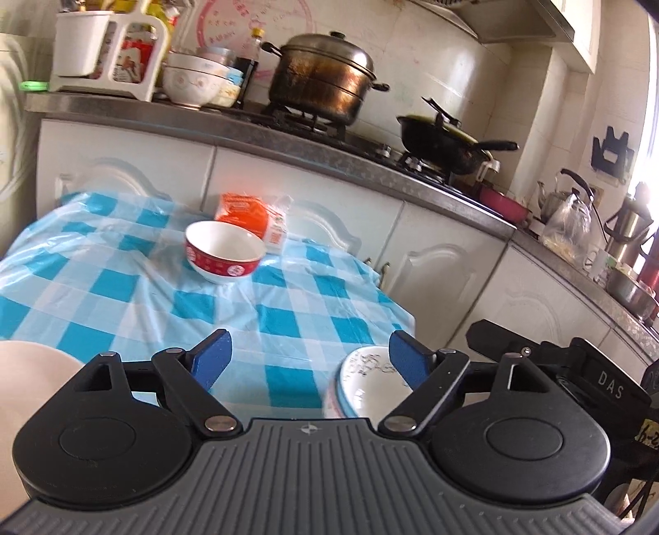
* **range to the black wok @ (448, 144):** 0.733 m
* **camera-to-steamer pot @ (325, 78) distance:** 0.644 m
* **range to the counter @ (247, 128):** 0.501 m
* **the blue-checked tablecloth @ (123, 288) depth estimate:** 0.297 m
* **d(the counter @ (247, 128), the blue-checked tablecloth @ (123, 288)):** 0.349 m
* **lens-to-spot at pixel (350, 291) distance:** 0.489 m
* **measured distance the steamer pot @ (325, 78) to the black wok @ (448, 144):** 0.369 m
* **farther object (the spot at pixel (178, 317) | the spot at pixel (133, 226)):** the spot at pixel (133, 226)
